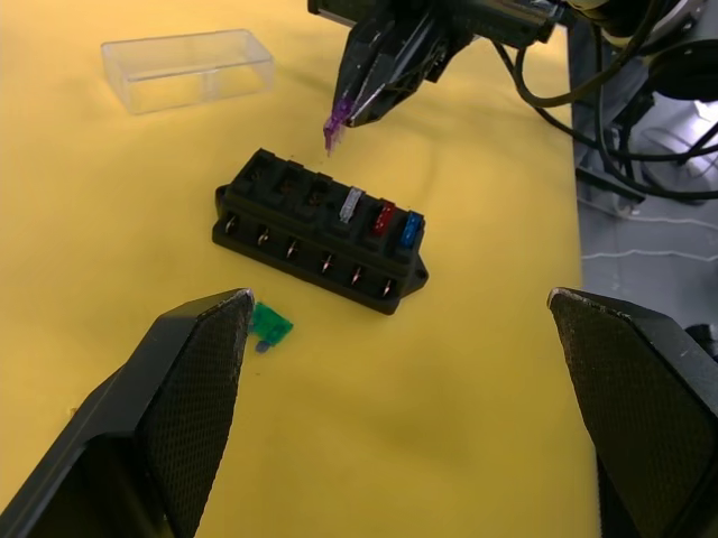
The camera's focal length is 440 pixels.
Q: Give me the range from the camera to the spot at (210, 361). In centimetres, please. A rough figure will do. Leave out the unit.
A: 8
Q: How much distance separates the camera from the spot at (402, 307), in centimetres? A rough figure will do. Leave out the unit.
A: 21
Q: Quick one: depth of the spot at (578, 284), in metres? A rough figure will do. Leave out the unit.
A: 0.25
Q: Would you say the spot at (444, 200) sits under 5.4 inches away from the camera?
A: no
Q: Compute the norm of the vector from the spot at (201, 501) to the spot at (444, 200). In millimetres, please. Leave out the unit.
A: 225
